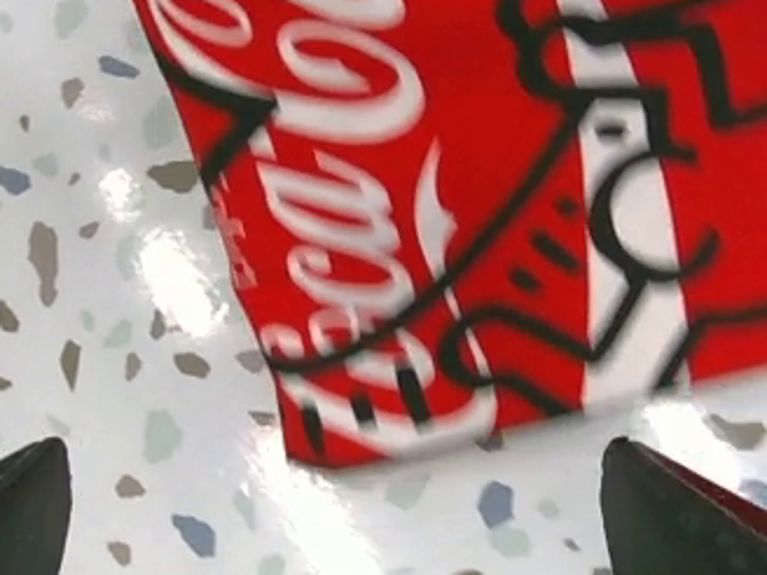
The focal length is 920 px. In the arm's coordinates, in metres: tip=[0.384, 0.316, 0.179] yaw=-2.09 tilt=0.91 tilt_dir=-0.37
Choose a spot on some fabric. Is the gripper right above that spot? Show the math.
Fabric: at (569, 87)
Going straight down, the gripper lands at: (427, 418)
Error right in the image ~ 0.044 m
Error up in the image ~ 0.098 m
Image right, in the arm's axes = (cos(yaw), sin(yaw)) = (cos(-2.09), sin(-2.09)) = (-0.496, -0.868)
Image up, in the arm's axes = (-sin(yaw), cos(yaw)) = (0.868, -0.496)
Move = error right * image right + error up * image up = 0.044 * (-0.496, -0.868) + 0.098 * (0.868, -0.496) = (0.063, -0.087) m
Target = tip + move = (0.384, 0.316) + (0.063, -0.087) = (0.447, 0.229) m
Distance to move = sqrt(0.063**2 + (-0.087)**2) = 0.107 m
Lined up (within 0.02 m)? 0.107 >= 0.02, so no
